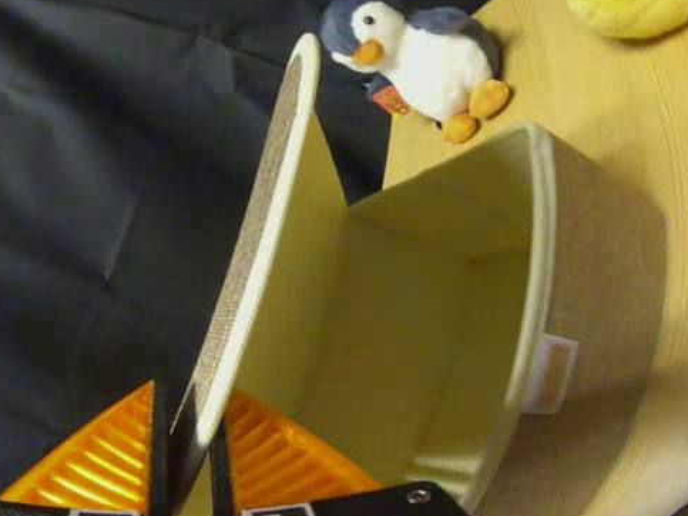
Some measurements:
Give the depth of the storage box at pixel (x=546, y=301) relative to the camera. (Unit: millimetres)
around 175 millimetres
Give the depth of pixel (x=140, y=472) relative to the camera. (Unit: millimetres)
around 91 millimetres
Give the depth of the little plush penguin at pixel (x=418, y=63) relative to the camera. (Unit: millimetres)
around 465 millimetres
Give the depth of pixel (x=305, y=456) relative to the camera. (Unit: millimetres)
around 107 millimetres
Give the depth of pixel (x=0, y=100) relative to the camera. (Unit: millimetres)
around 694 millimetres
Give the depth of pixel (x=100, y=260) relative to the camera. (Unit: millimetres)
around 741 millimetres
